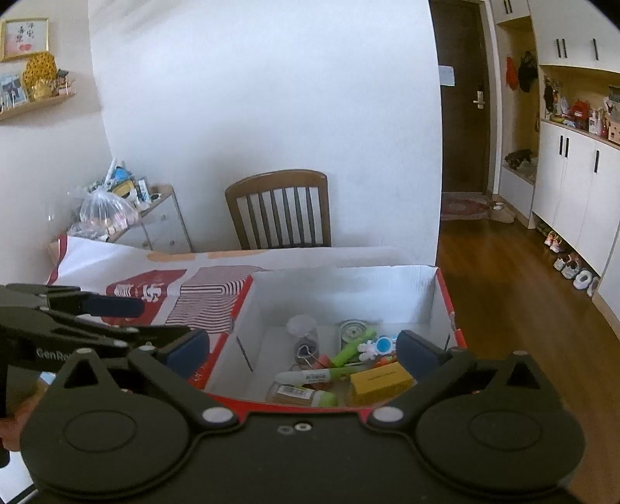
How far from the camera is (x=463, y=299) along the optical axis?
4.923 ft

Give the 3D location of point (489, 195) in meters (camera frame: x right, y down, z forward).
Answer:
(1.934, -0.725, 2.493)

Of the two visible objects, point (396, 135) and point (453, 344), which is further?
point (396, 135)

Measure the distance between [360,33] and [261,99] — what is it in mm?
515

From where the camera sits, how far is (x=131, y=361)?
0.242 feet

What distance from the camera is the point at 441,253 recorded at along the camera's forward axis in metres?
1.919

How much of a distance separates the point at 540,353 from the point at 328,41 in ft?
5.771

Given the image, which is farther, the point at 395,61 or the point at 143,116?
the point at 143,116

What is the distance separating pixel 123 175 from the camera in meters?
1.196

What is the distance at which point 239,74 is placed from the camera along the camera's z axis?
3.344ft

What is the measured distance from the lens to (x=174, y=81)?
1.039 metres

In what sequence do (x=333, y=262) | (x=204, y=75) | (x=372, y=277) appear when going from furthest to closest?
(x=204, y=75)
(x=333, y=262)
(x=372, y=277)

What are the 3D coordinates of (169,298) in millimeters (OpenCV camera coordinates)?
(-293, 72, 585)

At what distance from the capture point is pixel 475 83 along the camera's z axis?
2040 millimetres

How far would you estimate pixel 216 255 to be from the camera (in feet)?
2.371

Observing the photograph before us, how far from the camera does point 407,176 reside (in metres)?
1.196

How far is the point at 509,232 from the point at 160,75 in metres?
2.709

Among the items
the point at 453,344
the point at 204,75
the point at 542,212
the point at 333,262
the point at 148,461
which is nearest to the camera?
the point at 148,461

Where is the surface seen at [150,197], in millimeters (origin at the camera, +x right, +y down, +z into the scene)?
(-731, -325, 1222)

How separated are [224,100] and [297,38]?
423 millimetres

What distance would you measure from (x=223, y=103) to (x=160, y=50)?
459mm

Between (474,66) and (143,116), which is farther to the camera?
(474,66)

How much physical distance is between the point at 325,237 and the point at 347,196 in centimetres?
21.8
